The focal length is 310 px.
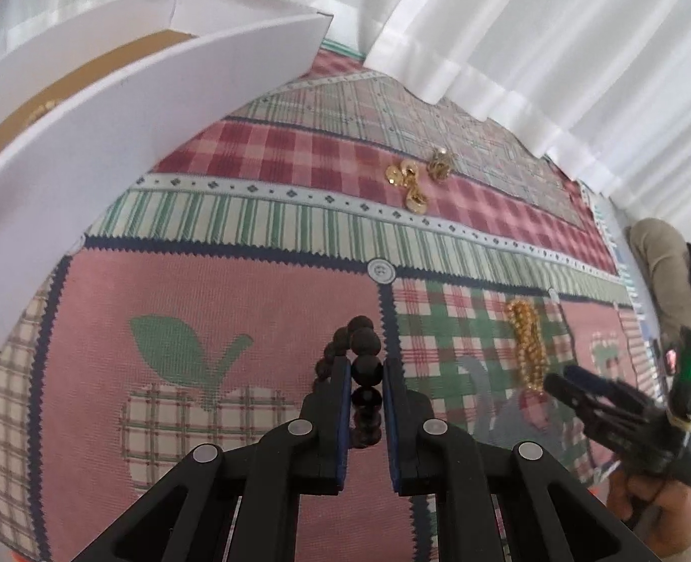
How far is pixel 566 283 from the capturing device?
35.1 centimetres

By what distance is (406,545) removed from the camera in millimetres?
140

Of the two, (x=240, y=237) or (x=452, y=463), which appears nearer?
(x=452, y=463)

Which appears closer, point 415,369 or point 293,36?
point 415,369

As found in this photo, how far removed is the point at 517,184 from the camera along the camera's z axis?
0.43m

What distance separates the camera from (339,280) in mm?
228

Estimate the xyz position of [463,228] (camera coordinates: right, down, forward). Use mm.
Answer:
(126, -57, 315)

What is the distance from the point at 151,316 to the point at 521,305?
1.076 feet

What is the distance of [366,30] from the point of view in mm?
427

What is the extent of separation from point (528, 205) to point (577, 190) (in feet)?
1.14

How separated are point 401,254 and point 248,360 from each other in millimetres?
153

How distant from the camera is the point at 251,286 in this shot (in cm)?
20.1

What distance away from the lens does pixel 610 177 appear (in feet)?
2.19

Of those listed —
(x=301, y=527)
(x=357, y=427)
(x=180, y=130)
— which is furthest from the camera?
(x=180, y=130)

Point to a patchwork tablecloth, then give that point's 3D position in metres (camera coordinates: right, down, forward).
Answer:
[266, 236], at (-0.058, -0.033, 0.223)

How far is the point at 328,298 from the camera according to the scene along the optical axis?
0.713 ft

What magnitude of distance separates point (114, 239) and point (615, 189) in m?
1.27

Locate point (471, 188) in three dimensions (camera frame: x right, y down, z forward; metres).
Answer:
(0.160, -0.120, 0.365)
